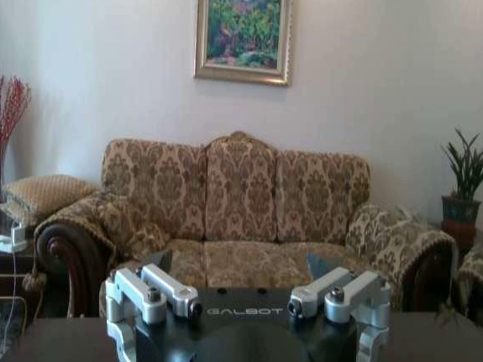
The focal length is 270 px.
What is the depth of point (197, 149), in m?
2.042
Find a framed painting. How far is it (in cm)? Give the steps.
Location: (244, 9)
Opposite edges: (197, 24), (291, 28)
Size in pixels = √((291 - 197)² + (28 - 24)²) = 94 px
True size ≈ 78.3 cm
Distance = focal length × true size / size in pixels = 270 × 78.3 / 94 = 224.9 cm
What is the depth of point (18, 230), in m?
1.396
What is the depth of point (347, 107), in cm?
239.5
